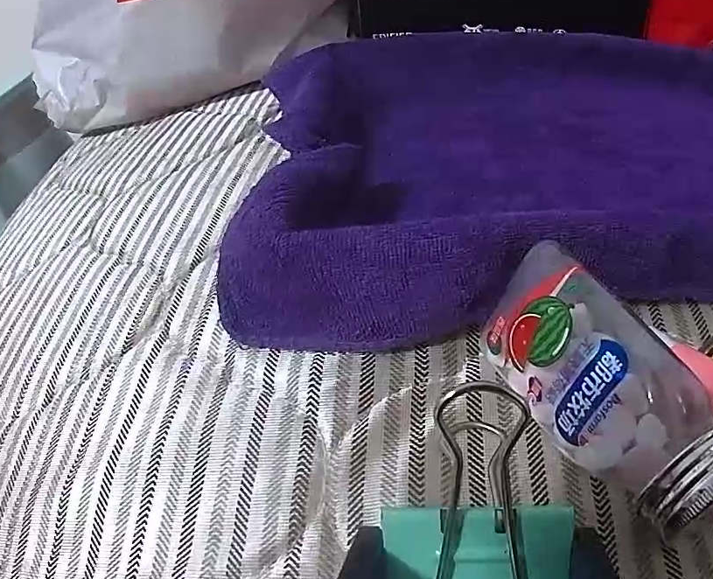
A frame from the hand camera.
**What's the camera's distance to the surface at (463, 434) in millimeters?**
139

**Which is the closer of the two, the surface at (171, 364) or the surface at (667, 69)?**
surface at (171, 364)

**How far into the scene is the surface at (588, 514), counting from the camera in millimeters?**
114

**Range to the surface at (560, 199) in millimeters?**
206

